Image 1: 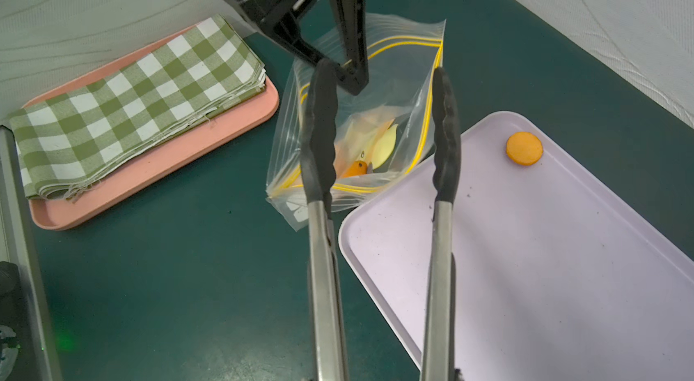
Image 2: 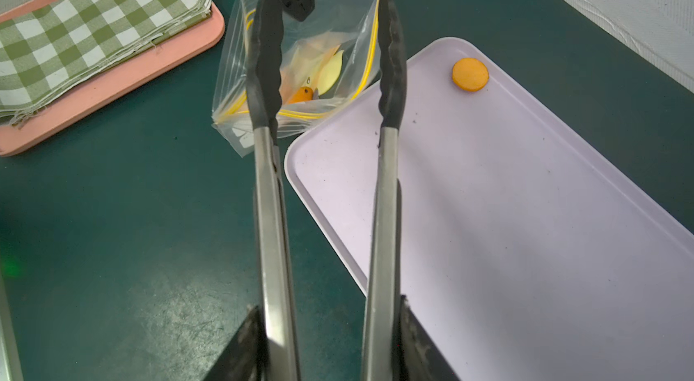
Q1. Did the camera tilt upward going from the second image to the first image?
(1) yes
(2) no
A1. (1)

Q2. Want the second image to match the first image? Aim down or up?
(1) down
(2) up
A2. (2)

